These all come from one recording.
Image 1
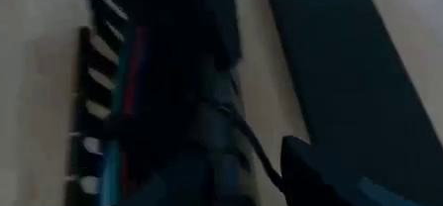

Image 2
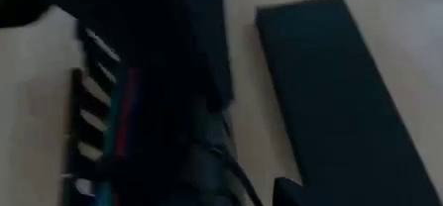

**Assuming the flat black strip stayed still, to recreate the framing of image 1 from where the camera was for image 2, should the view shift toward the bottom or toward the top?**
Toward the bottom

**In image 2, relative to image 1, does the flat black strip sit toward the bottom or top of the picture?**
Bottom

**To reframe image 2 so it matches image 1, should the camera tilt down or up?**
Down

